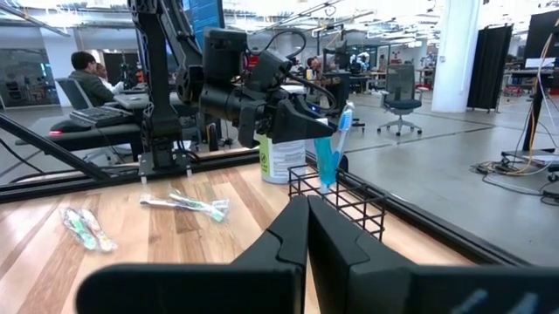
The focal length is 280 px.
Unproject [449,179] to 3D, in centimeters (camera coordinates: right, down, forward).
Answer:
(163.4, 21.7, 270.7)

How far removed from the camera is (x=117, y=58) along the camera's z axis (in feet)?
13.307

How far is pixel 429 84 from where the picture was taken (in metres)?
5.568

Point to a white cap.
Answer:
(324, 187)

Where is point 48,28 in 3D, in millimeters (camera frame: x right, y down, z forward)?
(-3595, -1995, 4342)

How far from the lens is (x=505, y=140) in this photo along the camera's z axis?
12.393ft

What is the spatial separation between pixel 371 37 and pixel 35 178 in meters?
5.650

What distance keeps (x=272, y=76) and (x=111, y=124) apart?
899 mm

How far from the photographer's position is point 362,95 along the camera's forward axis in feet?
19.266

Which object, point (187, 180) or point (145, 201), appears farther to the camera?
point (187, 180)

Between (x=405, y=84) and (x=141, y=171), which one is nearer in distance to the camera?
(x=141, y=171)

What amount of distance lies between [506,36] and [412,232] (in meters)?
5.833

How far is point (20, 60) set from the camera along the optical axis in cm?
435.4

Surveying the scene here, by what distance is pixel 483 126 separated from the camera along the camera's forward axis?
4.574 metres

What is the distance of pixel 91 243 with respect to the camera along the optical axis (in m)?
0.430

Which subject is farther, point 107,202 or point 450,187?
point 450,187

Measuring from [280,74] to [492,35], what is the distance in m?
5.983

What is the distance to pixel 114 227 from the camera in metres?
0.485
